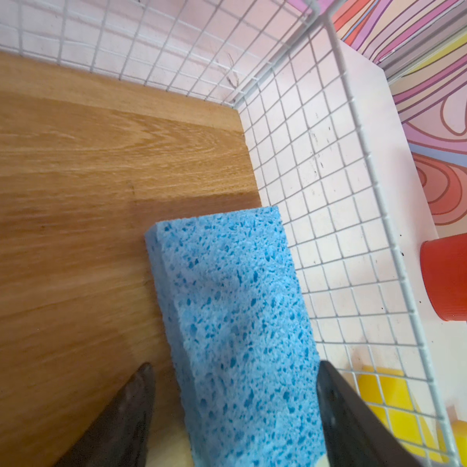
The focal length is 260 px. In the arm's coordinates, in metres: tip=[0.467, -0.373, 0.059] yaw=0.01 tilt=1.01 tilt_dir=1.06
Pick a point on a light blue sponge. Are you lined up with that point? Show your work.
Light blue sponge: pixel (235, 315)
Spot straight below the gripper: (214, 376)
Error right in the image: about 0.010 m
Error up in the image: about 0.022 m
Image right, in the arm's axes = (cos(yaw), sin(yaw)) = (cos(0.01), sin(0.01)) = (1.000, 0.010)
Image up, in the arm's axes = (-sin(yaw), cos(yaw)) = (-0.010, 1.000)
Move = error right * image right + error up * image up = 0.010 * (1.000, 0.010) + 0.022 * (-0.010, 1.000) = (0.010, 0.022) m
Target = tip + move = (0.467, -0.373) + (0.010, 0.022) = (0.477, -0.351) m
Distance to move = sqrt(0.010^2 + 0.022^2) = 0.024 m
Lined up (within 0.02 m)? 0.024 >= 0.02, so no
